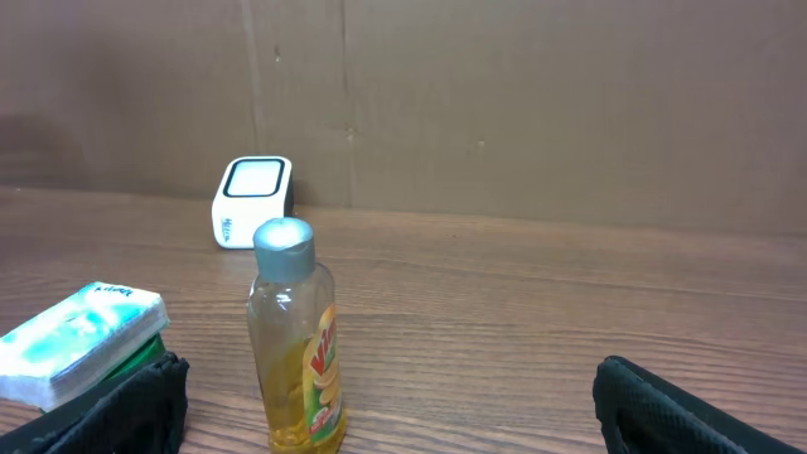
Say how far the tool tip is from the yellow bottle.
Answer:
~134 mm.
